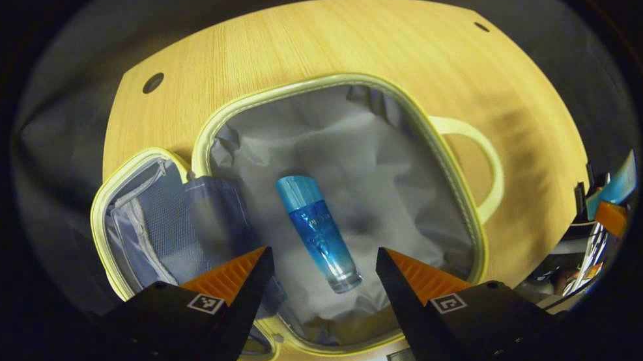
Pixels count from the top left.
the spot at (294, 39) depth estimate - 28.1 centimetres
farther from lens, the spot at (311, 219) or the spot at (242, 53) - The spot at (242, 53)
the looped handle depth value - 24.1 centimetres
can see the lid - 1
